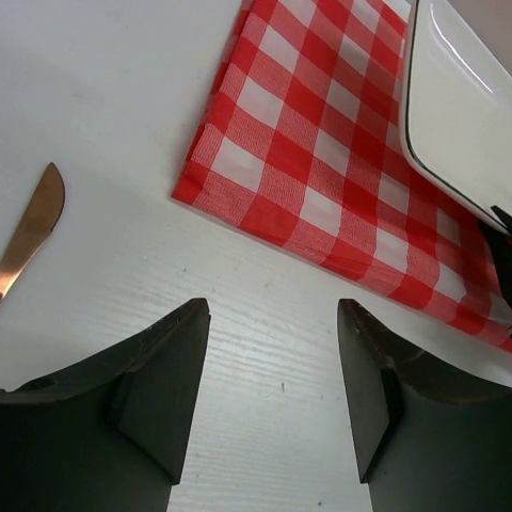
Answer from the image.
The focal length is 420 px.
The left-right offset of the copper-coloured knife at (x=15, y=256) with respect to the end effector is 12.9 centimetres left.
Relative to the gripper, the plate at (x=474, y=128) is on the right.
